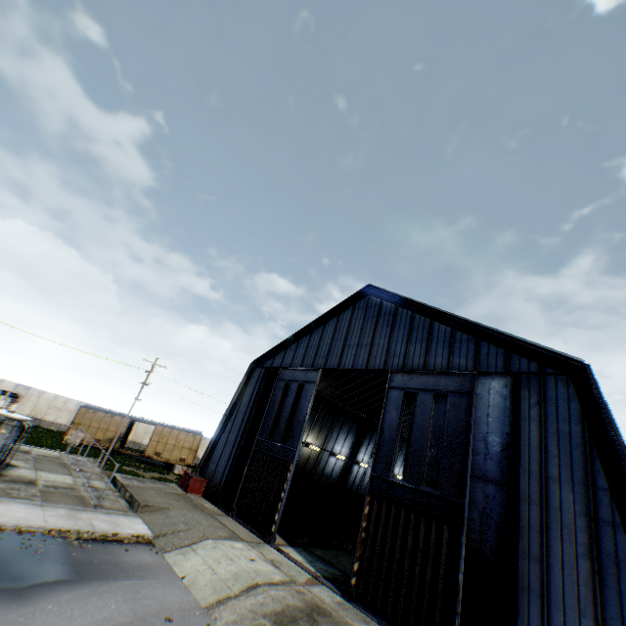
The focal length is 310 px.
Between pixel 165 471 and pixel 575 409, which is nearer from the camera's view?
pixel 575 409

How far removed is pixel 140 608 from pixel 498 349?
16.6 m

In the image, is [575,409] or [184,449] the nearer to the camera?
[575,409]

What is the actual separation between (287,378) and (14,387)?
3139cm

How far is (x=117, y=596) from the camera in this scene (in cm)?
1009

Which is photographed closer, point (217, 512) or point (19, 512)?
point (19, 512)

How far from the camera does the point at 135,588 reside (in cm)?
1081

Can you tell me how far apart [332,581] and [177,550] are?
746 cm

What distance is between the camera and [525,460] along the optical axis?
1190 cm

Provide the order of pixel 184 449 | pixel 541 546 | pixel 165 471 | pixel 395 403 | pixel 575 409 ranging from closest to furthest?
pixel 541 546 → pixel 575 409 → pixel 395 403 → pixel 165 471 → pixel 184 449

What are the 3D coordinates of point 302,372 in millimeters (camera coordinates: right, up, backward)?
(-759, -4372, -23125)

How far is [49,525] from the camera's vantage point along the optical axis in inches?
505

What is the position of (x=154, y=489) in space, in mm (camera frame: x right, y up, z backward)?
(-10886, -12092, -21438)

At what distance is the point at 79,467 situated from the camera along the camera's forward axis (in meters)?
21.6

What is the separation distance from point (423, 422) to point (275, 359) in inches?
567

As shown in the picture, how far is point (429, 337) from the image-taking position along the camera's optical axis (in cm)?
1734

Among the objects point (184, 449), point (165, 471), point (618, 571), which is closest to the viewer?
point (618, 571)

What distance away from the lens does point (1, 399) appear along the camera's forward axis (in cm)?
3259

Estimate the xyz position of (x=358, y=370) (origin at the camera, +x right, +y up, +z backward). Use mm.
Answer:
(2854, -3591, -19641)

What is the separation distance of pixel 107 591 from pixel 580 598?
48.4ft

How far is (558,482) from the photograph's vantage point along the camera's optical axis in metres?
11.0

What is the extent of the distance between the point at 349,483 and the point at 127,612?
3216cm

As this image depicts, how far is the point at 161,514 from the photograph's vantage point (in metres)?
17.6
